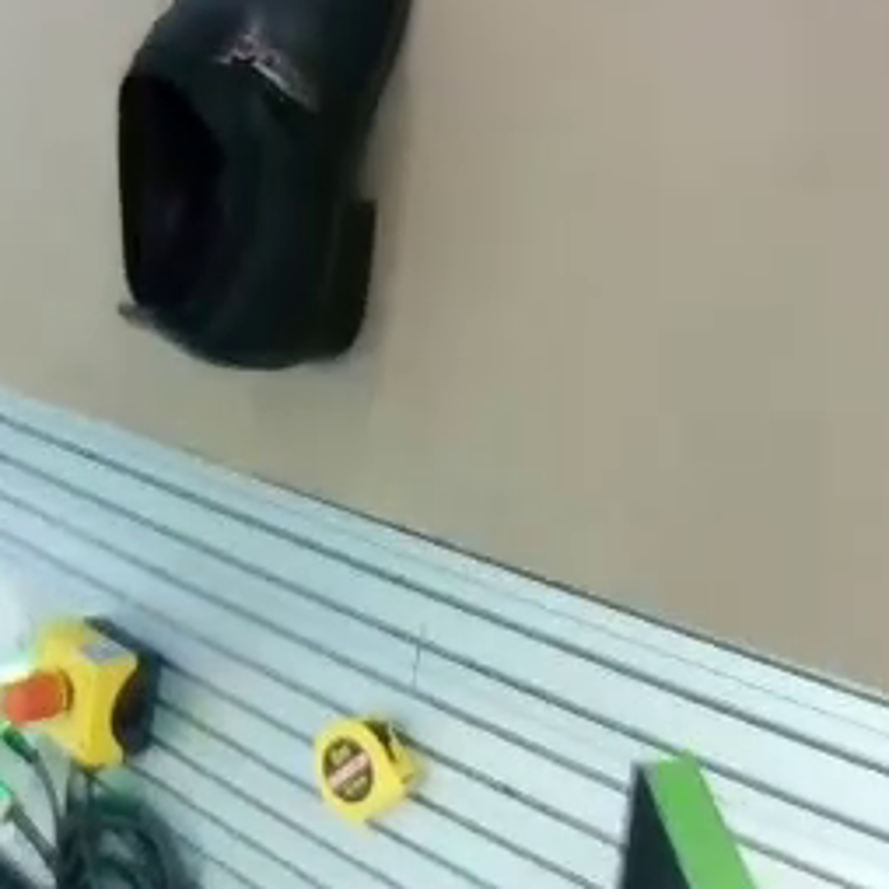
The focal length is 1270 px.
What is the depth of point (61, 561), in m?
0.958
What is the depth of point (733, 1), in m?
0.420
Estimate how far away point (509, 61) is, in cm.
49.0
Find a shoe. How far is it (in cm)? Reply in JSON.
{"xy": [253, 82], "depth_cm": 49.3}
